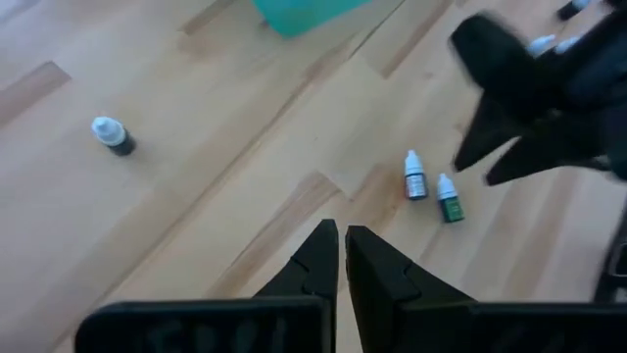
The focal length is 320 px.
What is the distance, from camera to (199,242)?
0.827 ft

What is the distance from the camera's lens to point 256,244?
10.34 inches

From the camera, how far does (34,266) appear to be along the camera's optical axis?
0.727 feet

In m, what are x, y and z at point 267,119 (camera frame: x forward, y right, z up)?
(0.290, -0.044, 0.055)

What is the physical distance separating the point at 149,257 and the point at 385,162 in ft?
0.724

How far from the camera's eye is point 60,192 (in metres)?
0.235

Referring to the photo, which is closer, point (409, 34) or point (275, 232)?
point (275, 232)

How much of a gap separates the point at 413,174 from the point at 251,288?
0.177 metres

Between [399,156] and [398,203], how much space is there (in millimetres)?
47

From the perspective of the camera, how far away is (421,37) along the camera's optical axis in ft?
1.174

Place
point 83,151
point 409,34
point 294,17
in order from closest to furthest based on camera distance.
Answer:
point 83,151, point 294,17, point 409,34

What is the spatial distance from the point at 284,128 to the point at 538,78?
0.192 m

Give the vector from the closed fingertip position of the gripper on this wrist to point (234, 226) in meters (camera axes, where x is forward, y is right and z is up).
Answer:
(0.152, -0.077, -0.019)

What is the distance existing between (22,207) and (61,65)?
116mm

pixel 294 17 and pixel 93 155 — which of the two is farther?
pixel 294 17

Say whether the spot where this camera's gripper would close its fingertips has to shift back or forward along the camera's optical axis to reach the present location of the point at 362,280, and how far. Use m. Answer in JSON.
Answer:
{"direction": "back", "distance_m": 0.028}

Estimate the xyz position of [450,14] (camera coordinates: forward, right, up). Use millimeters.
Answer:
(377, 161, 198)

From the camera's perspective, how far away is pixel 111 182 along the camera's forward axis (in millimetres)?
245

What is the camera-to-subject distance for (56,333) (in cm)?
21.7

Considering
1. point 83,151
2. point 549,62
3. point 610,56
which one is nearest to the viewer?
point 610,56

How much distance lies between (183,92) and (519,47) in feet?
0.823

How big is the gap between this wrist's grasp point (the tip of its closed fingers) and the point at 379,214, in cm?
19.4

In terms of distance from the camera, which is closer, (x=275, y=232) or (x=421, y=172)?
(x=275, y=232)

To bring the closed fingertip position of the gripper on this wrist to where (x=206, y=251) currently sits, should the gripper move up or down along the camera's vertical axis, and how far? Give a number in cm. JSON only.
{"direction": "down", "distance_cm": 3.8}

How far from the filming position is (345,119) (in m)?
0.309

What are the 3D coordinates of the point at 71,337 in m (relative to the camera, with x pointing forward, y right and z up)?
(0.218, -0.170, -0.110)

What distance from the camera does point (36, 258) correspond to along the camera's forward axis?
0.223 meters
